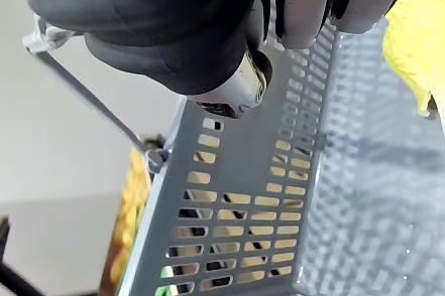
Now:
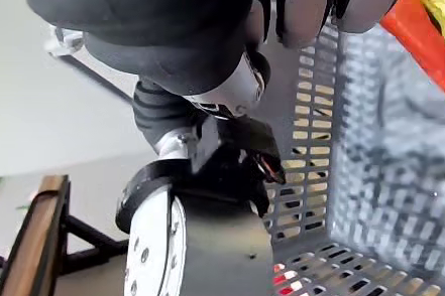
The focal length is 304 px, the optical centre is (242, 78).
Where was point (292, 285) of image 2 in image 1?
out of view
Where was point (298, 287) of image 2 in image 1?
out of view
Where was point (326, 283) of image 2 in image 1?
out of view
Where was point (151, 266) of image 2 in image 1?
out of view
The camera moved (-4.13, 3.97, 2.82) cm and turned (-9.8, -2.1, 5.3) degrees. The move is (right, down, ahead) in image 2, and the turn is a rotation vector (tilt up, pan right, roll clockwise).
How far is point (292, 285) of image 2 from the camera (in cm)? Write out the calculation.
Match in image 1: out of view, so can't triangulate
Estimated depth ≈ 26.4 cm
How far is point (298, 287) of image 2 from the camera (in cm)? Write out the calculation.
Match in image 1: out of view, so can't triangulate
Estimated depth ≈ 26.2 cm
